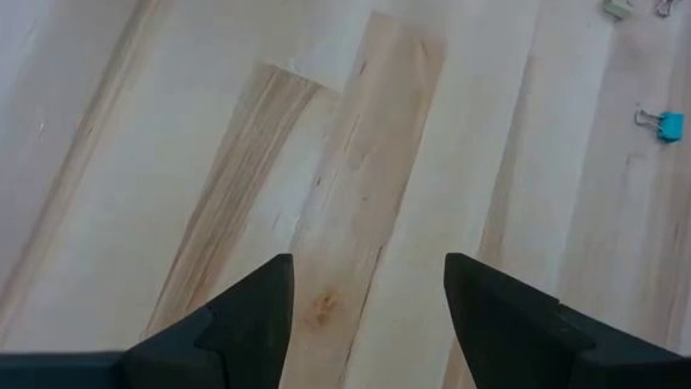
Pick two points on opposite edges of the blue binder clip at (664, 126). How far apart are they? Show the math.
Physical span: about 2.4 cm
Edges: (639, 125), (683, 128)
Span in the image = sqrt((683 - 639)^2 + (128 - 125)^2) = 44 px
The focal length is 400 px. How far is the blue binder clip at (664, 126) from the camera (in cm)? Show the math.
Distance = focal length * physical span / span in the image = 400 * 2.4 / 44 = 21.8 cm
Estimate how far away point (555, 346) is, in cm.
6.1
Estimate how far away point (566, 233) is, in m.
0.203
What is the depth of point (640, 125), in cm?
22.0
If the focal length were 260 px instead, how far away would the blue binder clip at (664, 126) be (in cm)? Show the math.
Distance = focal length * physical span / span in the image = 260 * 2.4 / 44 = 14.2 cm
